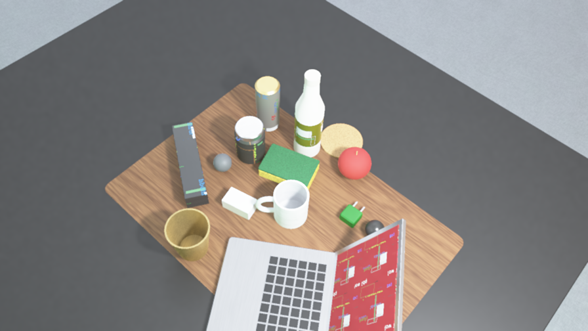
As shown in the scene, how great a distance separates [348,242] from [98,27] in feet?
2.890

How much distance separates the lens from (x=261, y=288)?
97.5 centimetres

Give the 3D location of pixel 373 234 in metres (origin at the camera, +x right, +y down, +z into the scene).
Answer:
(0.143, 0.124, 0.929)

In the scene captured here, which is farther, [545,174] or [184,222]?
[545,174]

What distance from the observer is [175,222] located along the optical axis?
3.247 feet

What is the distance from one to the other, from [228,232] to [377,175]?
0.350 metres

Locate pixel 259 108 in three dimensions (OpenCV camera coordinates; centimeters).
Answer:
(-7.6, -12.4, 113.7)

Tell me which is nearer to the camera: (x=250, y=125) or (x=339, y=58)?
(x=250, y=125)

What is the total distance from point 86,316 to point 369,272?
1.711 feet

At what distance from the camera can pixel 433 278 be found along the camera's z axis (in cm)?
101.0

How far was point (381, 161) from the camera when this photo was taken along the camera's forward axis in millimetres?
1162

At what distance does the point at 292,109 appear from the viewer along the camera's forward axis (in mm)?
1240

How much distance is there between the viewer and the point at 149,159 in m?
1.147

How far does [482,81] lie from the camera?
2.275m

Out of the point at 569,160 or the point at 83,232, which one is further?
the point at 569,160

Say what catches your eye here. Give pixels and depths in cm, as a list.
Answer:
- box (189,165): 109.3 cm
- jar (250,140): 107.2 cm
- bottle (309,117): 104.5 cm
- coaster (340,139): 118.7 cm

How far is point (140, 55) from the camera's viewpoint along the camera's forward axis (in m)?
1.326

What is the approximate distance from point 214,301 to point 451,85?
0.784m
